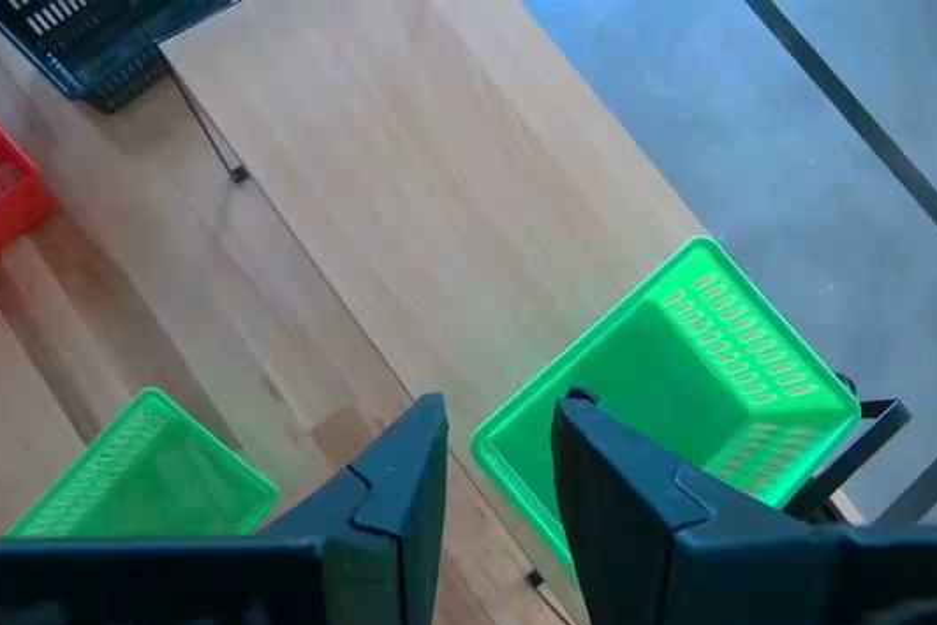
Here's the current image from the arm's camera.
[request] What's the along-axis gap between the gripper tips and the green basket at (698, 368)? Tell me briefly.
[reply] Still 18.9 cm.
[request] how far left or right do the fingers have to go to be in line with the green basket at (698, 368)
Answer in a sentence.
[reply] That's 12.8 cm to the right.
